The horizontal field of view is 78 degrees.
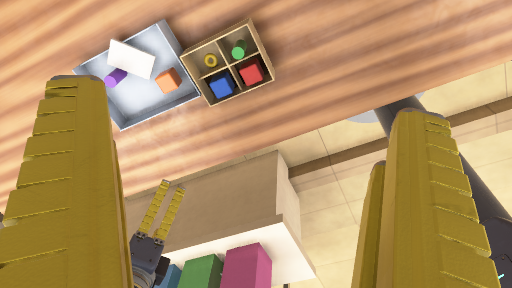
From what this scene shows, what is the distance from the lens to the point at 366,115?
159.8 centimetres

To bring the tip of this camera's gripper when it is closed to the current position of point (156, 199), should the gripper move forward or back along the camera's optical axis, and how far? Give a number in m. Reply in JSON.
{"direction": "forward", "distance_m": 0.400}

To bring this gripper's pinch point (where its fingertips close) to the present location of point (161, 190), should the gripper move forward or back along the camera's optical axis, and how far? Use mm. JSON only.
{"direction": "forward", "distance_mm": 412}

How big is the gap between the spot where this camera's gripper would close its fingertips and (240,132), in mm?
613

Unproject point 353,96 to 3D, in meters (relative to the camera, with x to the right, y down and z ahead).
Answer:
(0.212, -0.103, 0.685)

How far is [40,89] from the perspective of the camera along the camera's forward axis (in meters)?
0.734

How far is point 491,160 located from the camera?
1.627m

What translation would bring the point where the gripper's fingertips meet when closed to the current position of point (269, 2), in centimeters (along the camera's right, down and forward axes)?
(2.7, -26.0, 44.6)

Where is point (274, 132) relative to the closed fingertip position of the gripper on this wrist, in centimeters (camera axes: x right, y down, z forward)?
(4.6, -2.2, 60.5)

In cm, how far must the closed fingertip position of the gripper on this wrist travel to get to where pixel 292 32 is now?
52.5

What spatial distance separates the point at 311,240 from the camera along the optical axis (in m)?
2.223

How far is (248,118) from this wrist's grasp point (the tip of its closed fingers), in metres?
0.592

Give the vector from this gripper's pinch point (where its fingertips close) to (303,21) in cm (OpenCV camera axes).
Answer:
(9.3, -23.0, 46.0)

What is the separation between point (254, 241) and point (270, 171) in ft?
1.382

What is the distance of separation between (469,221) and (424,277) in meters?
0.026

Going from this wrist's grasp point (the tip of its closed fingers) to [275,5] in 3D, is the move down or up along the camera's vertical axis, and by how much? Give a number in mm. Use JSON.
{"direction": "up", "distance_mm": 256}

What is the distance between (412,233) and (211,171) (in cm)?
189.2

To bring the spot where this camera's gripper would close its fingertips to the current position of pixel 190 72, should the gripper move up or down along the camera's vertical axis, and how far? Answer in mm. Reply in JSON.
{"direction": "up", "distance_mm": 138}

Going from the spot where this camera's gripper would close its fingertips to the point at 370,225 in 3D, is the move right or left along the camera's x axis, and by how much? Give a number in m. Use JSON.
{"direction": "right", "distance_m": 0.046}

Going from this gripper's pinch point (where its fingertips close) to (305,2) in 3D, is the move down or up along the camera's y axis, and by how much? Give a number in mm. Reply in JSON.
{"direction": "up", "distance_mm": 258}
